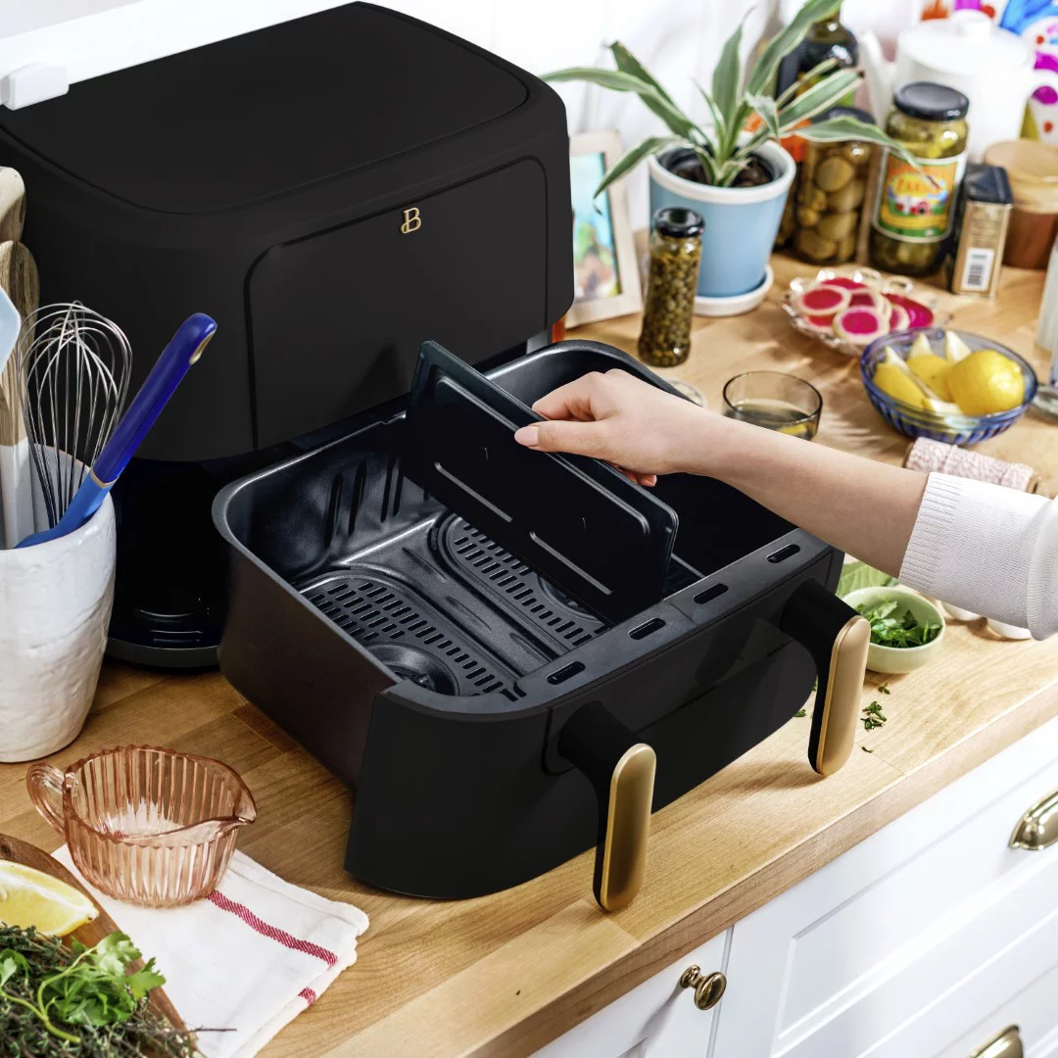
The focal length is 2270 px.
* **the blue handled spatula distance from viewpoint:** 1.2 m
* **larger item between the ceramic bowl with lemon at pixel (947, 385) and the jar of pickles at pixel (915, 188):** the jar of pickles
